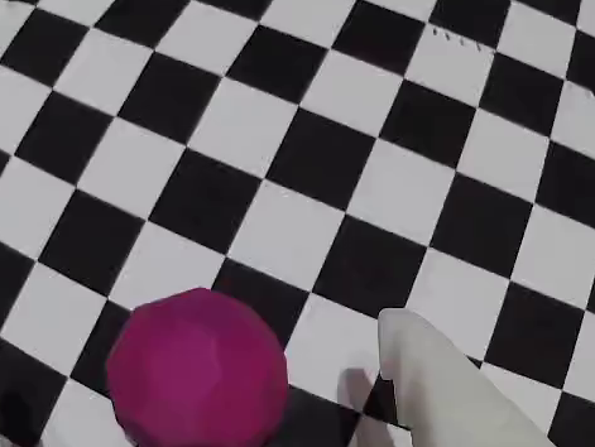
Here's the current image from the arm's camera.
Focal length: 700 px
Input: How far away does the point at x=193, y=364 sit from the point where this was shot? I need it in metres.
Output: About 0.110 metres from the camera.
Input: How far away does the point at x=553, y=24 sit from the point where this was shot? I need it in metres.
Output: About 0.177 metres from the camera.
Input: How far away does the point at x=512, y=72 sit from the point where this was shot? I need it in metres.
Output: About 0.170 metres from the camera.
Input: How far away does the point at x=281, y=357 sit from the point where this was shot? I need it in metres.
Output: About 0.124 metres from the camera.
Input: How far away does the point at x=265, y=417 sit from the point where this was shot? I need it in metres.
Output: About 0.116 metres from the camera.
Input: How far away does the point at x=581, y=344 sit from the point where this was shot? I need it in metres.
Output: About 0.143 metres from the camera.
